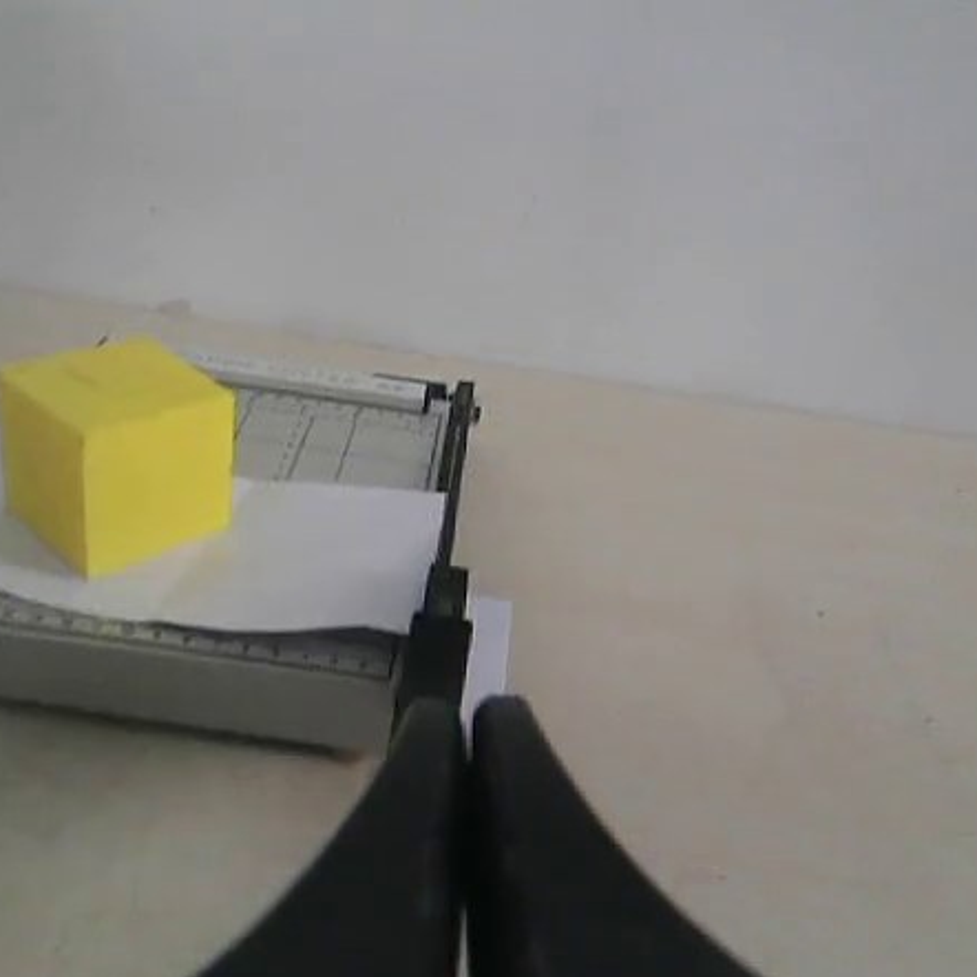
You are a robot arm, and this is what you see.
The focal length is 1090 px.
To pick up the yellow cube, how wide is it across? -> I'd put it at 8.8 cm.
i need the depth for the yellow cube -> I'd say 38.0 cm.
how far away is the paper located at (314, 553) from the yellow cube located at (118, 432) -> Around 9.1 cm.
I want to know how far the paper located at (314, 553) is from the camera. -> About 42.9 cm.
